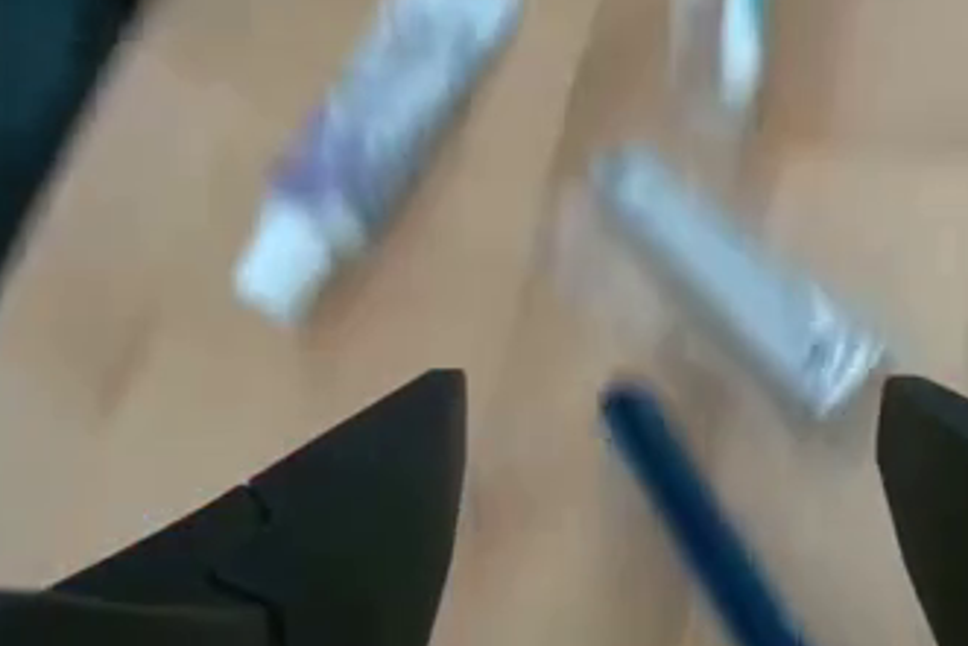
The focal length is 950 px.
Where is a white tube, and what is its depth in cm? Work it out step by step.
Pixel: (378, 124)
Endpoints: (323, 105), (423, 166)
Apparent size = √((423 - 323)² + (166 - 105)²) = 117 px
True size ≈ 2.6 cm
Depth = focal length · true size / apparent size = 950 · 2.6 / 117 = 21.1 cm
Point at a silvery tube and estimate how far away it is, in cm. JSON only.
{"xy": [744, 285], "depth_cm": 17.7}
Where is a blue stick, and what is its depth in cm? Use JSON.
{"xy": [720, 556], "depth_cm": 15.9}
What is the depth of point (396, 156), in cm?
21.5
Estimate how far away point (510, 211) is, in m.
0.208
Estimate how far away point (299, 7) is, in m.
0.258
